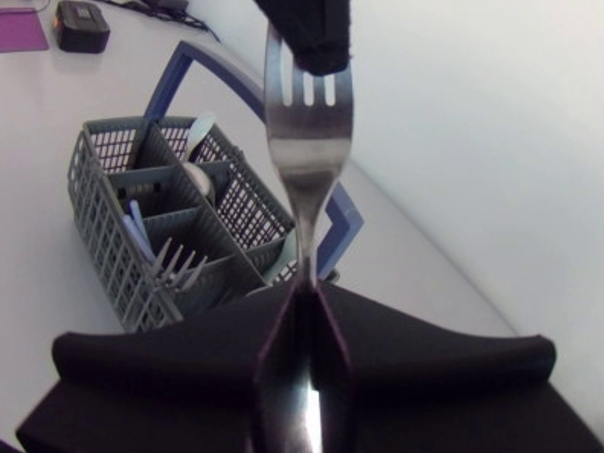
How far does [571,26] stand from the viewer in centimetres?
44.1

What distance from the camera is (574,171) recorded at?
20.82 inches

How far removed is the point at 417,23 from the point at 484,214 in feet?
1.427

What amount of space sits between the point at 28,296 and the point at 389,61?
0.757 m

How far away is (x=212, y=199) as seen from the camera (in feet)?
1.040

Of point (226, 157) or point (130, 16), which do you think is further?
point (130, 16)

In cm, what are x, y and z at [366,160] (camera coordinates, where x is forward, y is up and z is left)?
(78.0, 15.0, -14.9)

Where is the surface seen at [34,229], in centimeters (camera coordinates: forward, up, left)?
(27.5, -1.0, 27.1)

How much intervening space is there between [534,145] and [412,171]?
27.6 centimetres

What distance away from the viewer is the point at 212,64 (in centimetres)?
23.0

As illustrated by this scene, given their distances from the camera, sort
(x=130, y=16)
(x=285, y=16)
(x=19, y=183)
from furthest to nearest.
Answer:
(x=130, y=16) > (x=19, y=183) > (x=285, y=16)

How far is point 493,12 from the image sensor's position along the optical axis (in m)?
0.525

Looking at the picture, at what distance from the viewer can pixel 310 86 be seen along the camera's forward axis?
0.292 ft

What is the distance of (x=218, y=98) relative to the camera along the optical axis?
66.3 centimetres

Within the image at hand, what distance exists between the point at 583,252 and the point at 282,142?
0.755 meters

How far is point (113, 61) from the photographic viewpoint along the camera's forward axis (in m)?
0.546

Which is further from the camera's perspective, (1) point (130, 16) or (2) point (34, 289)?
(1) point (130, 16)

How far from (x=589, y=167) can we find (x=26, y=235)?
34.85 inches

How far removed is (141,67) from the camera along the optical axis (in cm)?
58.2

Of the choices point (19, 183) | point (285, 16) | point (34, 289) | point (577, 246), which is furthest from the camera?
point (577, 246)

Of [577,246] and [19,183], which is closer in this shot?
[19,183]

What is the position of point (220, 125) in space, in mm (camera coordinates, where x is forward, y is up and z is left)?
(595, 179, 148)

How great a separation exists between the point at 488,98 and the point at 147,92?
0.656 m
